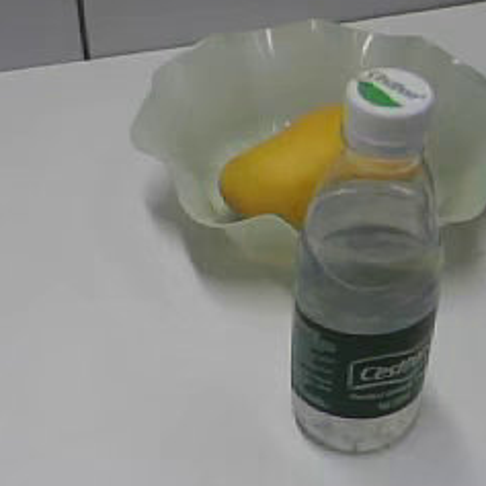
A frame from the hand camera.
The bottle — how wide is it in reality (centimeters)? Tell me briefly. -> Something like 5.5 centimeters.
How far is the bottle from where the picture was taken (centimeters)? Tell me briefly. -> Somewhere near 37.7 centimeters.
Measure the mango near (x=271, y=179) to the bottle near (x=370, y=240), straight line. (in centimeters) Tell me briefly. -> roughly 17.1 centimeters
